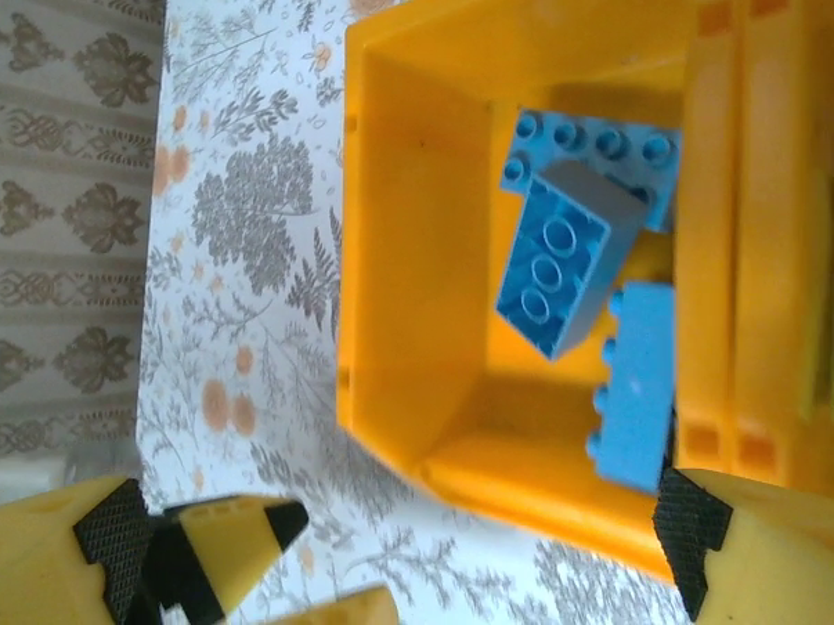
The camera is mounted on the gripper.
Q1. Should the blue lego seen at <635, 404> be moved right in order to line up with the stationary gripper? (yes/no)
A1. no

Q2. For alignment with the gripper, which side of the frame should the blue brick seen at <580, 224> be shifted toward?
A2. left

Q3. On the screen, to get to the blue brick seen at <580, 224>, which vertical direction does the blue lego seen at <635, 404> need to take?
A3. up

